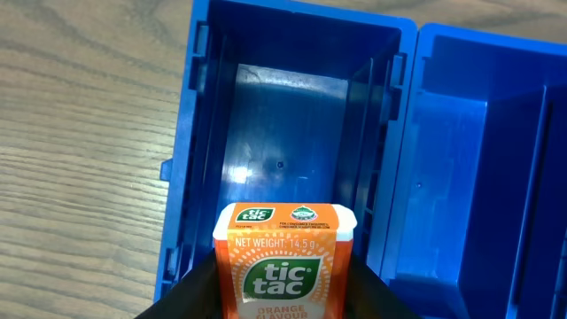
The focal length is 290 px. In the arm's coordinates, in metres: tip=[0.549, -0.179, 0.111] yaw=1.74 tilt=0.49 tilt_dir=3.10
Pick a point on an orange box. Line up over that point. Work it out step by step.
Orange box: pixel (285, 260)
Where the gripper would land: (278, 266)
Gap right in the image ≈ 0.001 m
Gap up in the image ≈ 0.010 m
Image right, in the arm's axes = (cos(yaw), sin(yaw)) = (cos(1.74), sin(1.74)) = (-0.168, 0.986)
Image up, in the arm's axes = (-sin(yaw), cos(yaw)) = (-0.986, -0.168)
Move = gap right × image right + gap up × image up = 0.001 × (-0.168, 0.986) + 0.010 × (-0.986, -0.168) = (-0.010, -0.001) m
Target = tip + move = (0.549, -0.179) + (-0.010, -0.001) = (0.539, -0.180) m
Length of the move = √((-0.010)² + (-0.001)²) = 0.010 m
Lined up before moving (within 0.02 m)? 0.010 < 0.02, so yes
